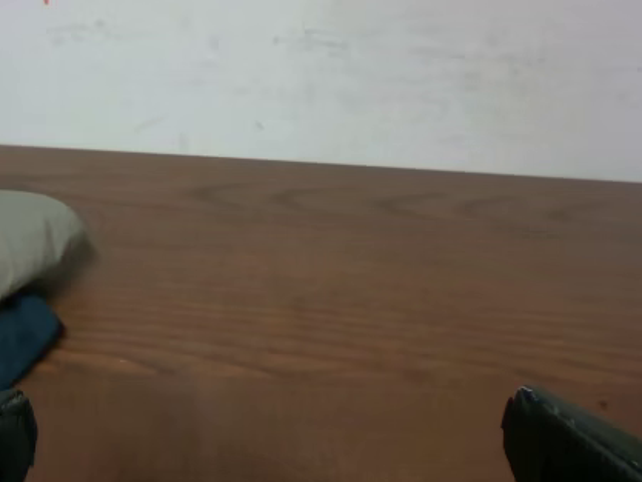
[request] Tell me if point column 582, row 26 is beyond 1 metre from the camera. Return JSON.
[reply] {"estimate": false}
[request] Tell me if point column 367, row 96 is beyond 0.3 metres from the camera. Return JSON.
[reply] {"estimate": true}
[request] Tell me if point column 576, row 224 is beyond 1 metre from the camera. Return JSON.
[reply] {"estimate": false}
